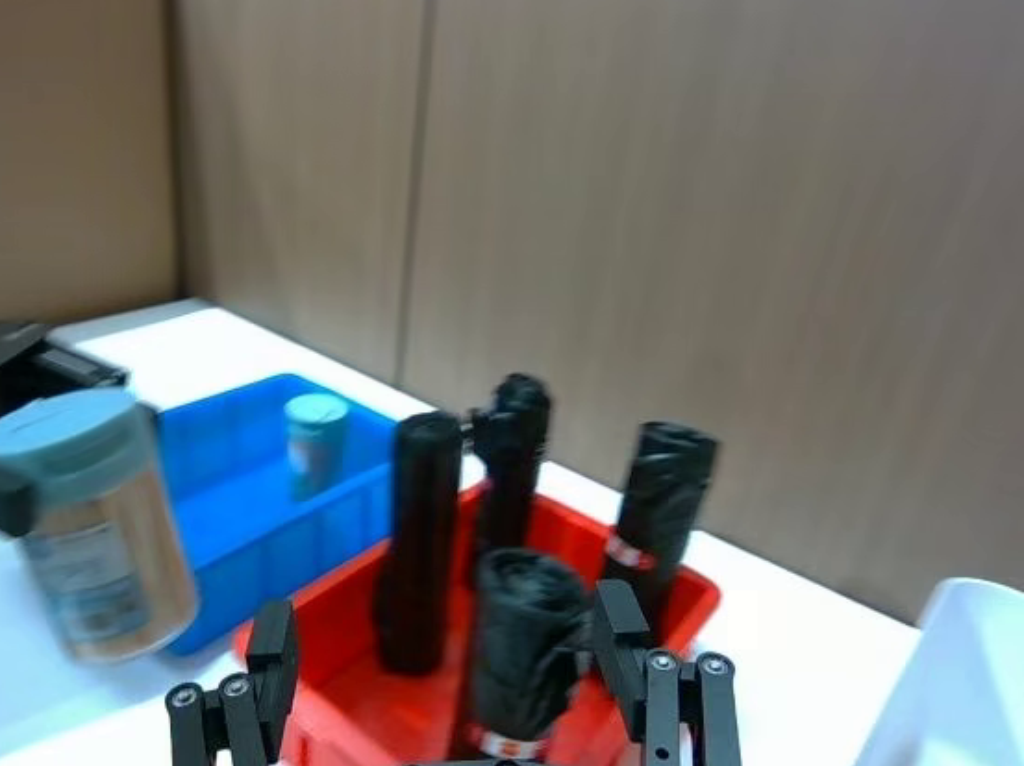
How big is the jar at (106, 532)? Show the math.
Physical size ≈ 9.0 cm
Edges: (48, 397), (156, 647)
Size in pixels = √((156 − 48)² + (647 − 397)²) = 272 px
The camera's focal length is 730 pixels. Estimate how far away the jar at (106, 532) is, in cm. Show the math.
Depth = focal length × physical size ÷ size in pixels = 730 × 9.0 ÷ 272 = 24.2 cm
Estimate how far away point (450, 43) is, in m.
0.641
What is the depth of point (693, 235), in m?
0.557
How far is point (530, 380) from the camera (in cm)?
46.7
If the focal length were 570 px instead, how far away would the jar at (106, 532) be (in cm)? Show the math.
Depth = focal length × physical size ÷ size in pixels = 570 × 9.0 ÷ 272 = 18.9 cm
